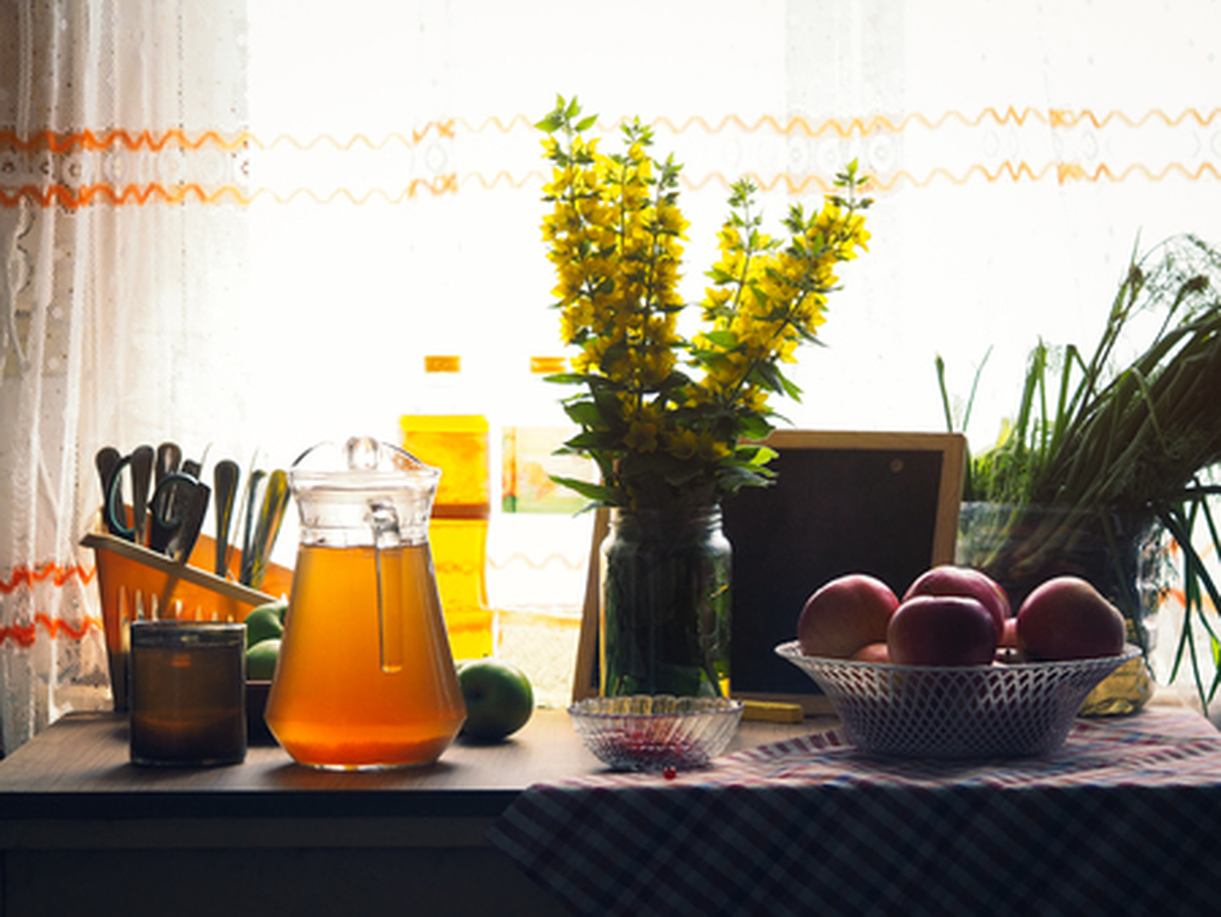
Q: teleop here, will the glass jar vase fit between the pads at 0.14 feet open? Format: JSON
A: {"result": false}
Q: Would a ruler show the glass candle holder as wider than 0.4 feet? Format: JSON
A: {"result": false}
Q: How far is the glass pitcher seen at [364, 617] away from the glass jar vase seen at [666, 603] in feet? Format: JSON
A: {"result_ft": 0.8}
